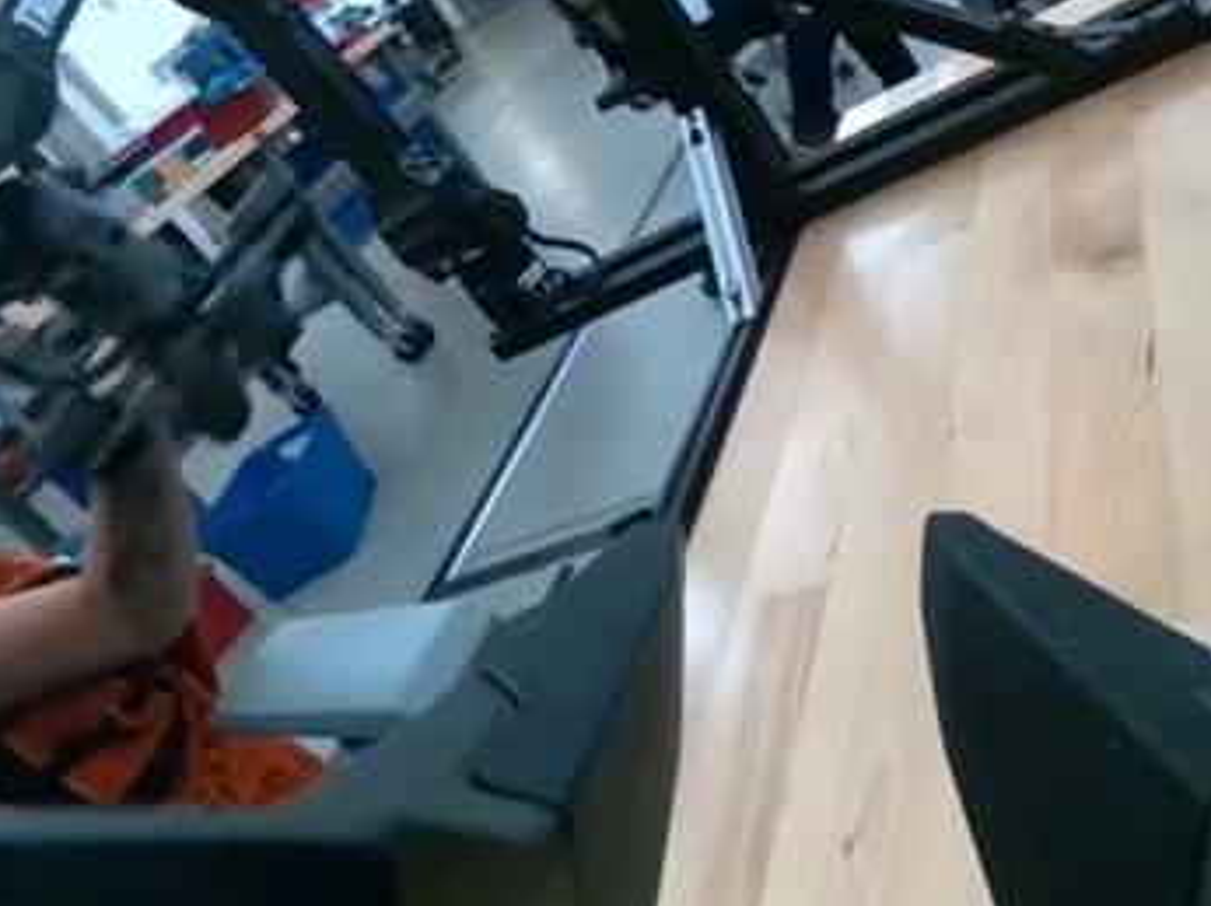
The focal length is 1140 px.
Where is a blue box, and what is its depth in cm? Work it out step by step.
Position in the image: (281, 529)
Endpoints: (226, 557), (360, 462)
Span in the image = √((360 - 226)² + (557 - 462)²) = 164 px
Actual span ≈ 46.1 cm
Depth = focal length · actual span / span in the image = 1140 · 46.1 / 164 = 320.5 cm
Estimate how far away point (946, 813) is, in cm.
34.1
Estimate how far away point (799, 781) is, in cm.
38.9
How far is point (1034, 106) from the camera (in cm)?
71.5
